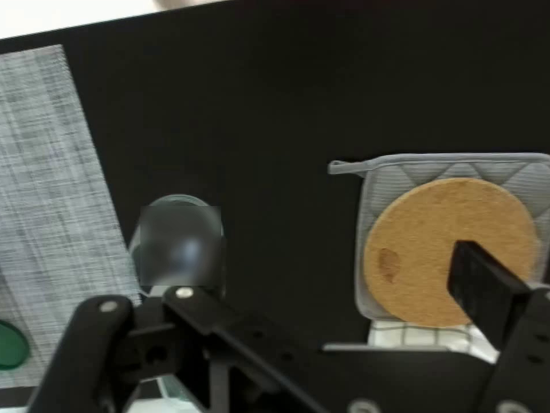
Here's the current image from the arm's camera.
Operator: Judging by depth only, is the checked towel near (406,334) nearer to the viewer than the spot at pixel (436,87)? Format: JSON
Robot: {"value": false}
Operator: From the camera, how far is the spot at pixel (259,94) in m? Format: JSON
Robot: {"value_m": 0.423}
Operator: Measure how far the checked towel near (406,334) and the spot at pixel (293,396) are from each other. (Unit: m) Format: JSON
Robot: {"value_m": 0.497}
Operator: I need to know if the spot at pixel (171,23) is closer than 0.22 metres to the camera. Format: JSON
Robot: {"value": false}
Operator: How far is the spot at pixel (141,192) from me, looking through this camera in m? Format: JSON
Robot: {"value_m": 0.471}
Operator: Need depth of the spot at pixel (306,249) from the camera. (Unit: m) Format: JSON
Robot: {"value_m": 0.493}
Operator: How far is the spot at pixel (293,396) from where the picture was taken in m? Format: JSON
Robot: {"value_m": 0.074}
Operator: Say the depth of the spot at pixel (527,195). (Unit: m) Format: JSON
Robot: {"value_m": 0.454}
